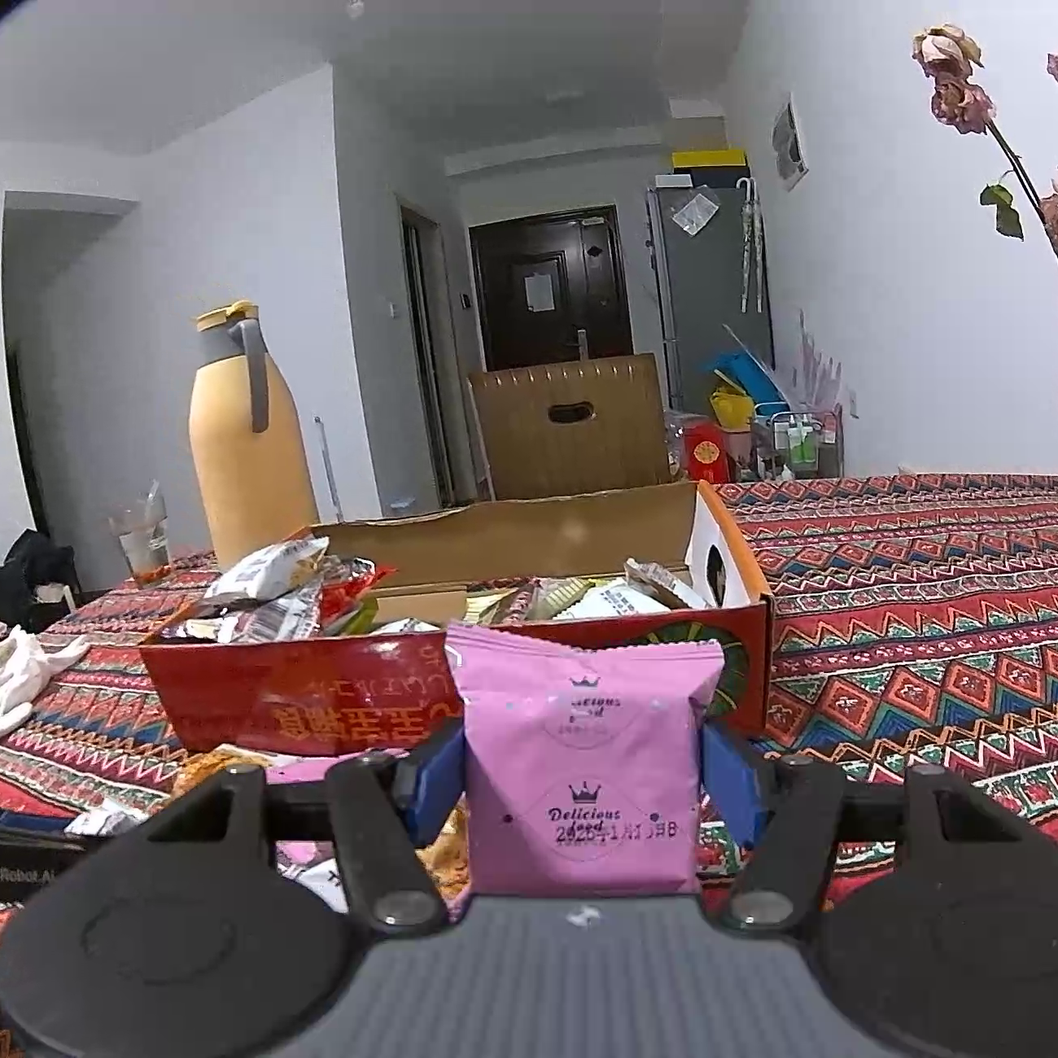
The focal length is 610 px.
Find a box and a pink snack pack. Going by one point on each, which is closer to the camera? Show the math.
Box: pixel (582, 427), depth ~ 121.1 cm
Pink snack pack: pixel (582, 744), depth ~ 12.4 cm
Depths: 12.4 < 121.1
Closer: pink snack pack
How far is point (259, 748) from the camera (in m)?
0.283
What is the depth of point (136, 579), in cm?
63.6
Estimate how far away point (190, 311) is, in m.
2.469
